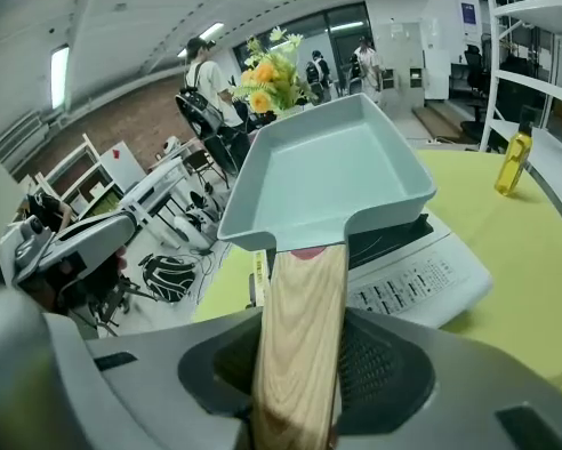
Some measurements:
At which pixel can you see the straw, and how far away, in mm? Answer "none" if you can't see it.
none
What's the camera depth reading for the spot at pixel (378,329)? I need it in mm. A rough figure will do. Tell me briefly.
I'd say 57 mm.
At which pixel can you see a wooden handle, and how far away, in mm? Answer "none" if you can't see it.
(302,324), 72 mm
